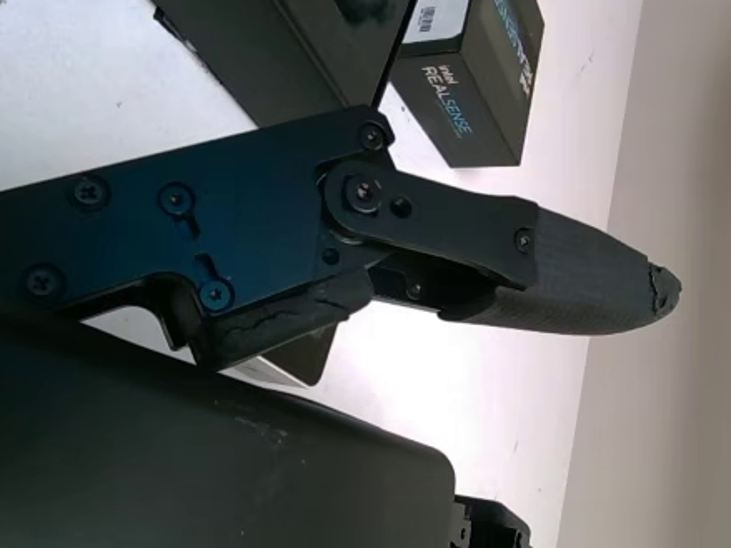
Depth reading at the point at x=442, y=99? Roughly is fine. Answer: 29 centimeters
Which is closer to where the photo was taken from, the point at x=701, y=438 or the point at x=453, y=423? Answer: The point at x=453, y=423
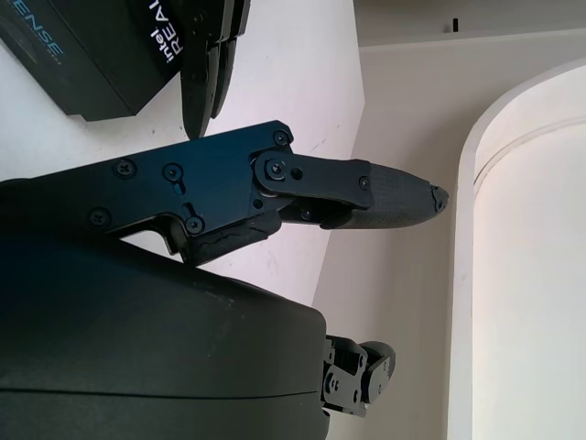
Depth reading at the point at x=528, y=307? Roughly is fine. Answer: 57 centimeters
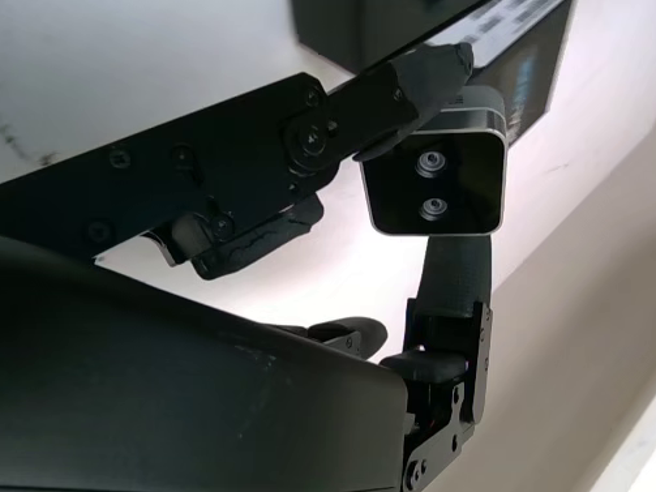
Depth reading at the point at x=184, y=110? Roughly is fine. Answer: 19 centimeters
